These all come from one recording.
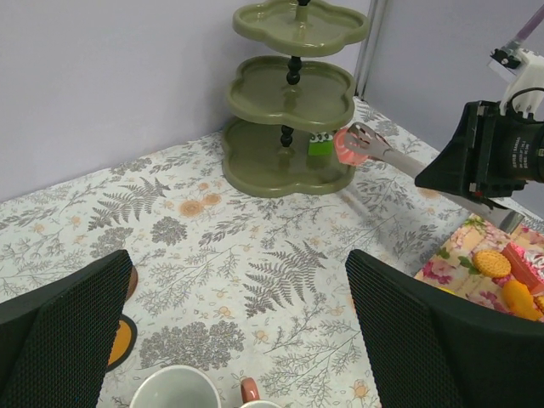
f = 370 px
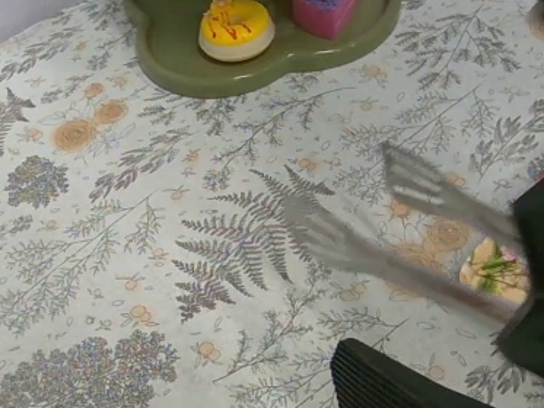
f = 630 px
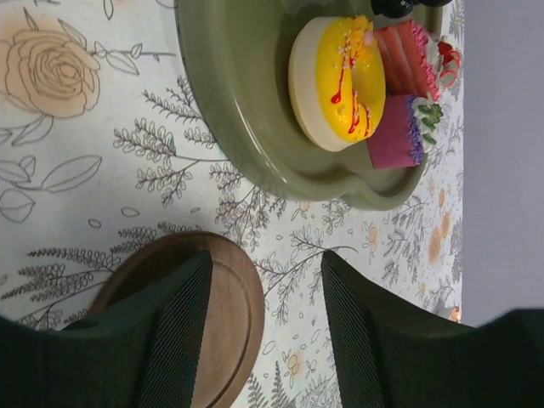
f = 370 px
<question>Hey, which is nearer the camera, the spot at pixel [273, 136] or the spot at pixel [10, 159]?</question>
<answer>The spot at pixel [10, 159].</answer>
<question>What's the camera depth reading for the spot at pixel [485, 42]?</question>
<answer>47.0cm.</answer>
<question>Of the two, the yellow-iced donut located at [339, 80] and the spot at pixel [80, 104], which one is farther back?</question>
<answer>The yellow-iced donut located at [339, 80].</answer>
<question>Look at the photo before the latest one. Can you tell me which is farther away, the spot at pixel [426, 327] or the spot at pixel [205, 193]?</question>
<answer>The spot at pixel [205, 193].</answer>
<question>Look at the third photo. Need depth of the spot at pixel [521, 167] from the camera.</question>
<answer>48.4cm.</answer>
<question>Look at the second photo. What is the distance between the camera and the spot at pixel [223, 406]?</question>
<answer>40.3cm.</answer>
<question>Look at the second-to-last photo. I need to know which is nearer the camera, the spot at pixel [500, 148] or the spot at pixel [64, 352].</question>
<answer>The spot at pixel [64, 352].</answer>
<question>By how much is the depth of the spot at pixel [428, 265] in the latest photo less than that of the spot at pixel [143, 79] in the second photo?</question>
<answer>20.7cm.</answer>
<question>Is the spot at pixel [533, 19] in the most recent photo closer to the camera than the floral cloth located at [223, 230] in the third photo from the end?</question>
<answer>Yes.</answer>
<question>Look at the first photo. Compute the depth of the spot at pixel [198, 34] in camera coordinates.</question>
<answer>63.1cm.</answer>
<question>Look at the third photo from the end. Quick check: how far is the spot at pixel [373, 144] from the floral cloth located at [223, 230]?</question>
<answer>26.9cm.</answer>
